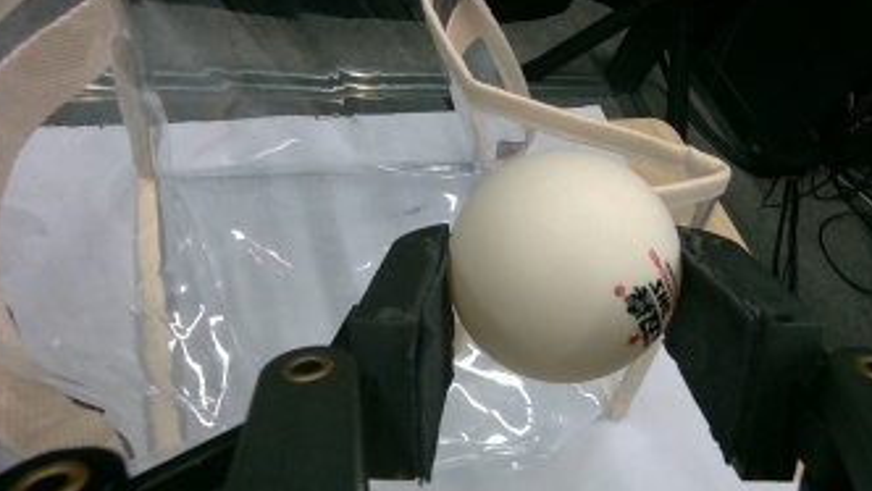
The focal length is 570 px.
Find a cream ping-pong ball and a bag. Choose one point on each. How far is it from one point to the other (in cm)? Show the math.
Cream ping-pong ball: at (563, 242), depth ~ 7.9 cm
Bag: at (179, 229), depth ~ 32.8 cm
Difference across the image ~ 20.0 cm
Depth difference = 32.8 - 7.9 = 24.9 cm
Straight-line distance = sqrt(difference across the image**2 + depth difference**2) = sqrt(20.0**2 + 24.9**2) = 31.9 cm
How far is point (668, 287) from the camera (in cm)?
8.3
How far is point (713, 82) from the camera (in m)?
1.490
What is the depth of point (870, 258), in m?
1.512
